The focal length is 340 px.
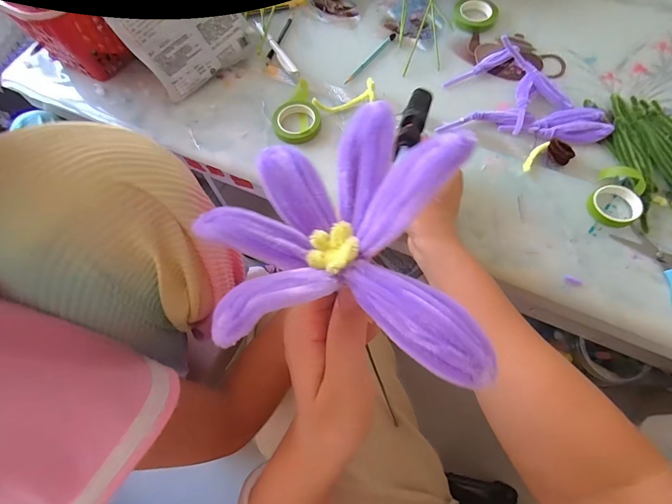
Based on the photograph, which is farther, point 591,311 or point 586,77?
point 586,77

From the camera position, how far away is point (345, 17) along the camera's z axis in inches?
21.88

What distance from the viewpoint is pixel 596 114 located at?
43.7cm

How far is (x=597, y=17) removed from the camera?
53.3 centimetres

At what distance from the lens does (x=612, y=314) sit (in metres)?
0.352

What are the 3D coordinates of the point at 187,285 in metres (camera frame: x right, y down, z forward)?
(-0.090, 0.020, 0.207)

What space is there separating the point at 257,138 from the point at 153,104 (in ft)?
0.549

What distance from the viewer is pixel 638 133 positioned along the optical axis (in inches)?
16.78

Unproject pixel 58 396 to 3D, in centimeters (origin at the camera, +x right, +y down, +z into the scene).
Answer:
(-13.8, 7.2, 17.1)

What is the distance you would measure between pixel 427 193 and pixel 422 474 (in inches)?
15.09

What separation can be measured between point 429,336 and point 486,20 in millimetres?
589

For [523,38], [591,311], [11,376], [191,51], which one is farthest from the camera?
[523,38]

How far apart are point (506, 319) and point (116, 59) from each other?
0.610m

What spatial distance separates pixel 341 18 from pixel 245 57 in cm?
17.4

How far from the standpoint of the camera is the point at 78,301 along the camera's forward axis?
174 millimetres

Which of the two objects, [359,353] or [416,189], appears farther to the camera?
[359,353]

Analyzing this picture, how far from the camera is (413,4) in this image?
56.8 centimetres

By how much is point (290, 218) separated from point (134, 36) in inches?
17.41

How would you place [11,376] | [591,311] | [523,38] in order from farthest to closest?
[523,38] → [591,311] → [11,376]

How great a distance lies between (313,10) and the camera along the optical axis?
0.560 meters

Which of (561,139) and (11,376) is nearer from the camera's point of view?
(11,376)

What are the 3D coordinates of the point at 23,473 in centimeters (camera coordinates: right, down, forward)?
(-14.5, 10.3, 16.0)

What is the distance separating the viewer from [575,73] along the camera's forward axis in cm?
49.6
